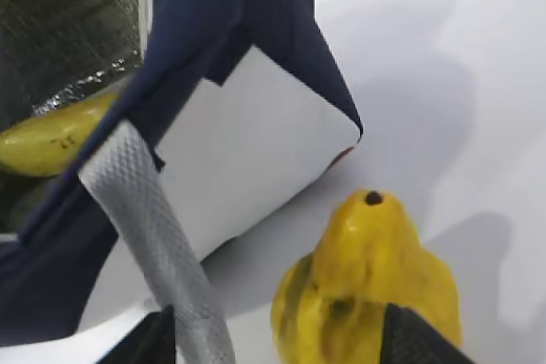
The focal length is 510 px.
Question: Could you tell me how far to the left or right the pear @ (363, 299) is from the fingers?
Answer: 31 millimetres to the right

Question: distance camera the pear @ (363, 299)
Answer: Approx. 174 millimetres

